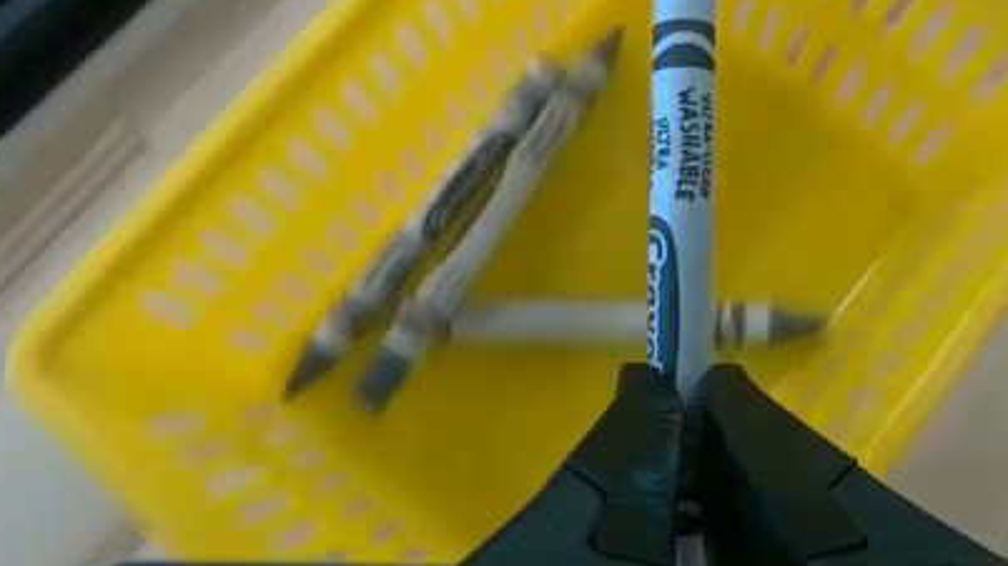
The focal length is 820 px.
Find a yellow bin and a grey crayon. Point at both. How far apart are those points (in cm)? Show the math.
Yellow bin: pixel (934, 96), depth ≈ 15.7 cm
Grey crayon: pixel (359, 309), depth ≈ 16.8 cm
Difference across the image ≈ 12.2 cm
Depth difference = 16.8 − 15.7 = 1.1 cm
Distance = √(difference across the image² + depth difference²) = √(12.2² + 1.1²) = 12.2 cm
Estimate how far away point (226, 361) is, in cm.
15.5
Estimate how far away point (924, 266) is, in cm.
15.5
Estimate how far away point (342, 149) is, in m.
0.150
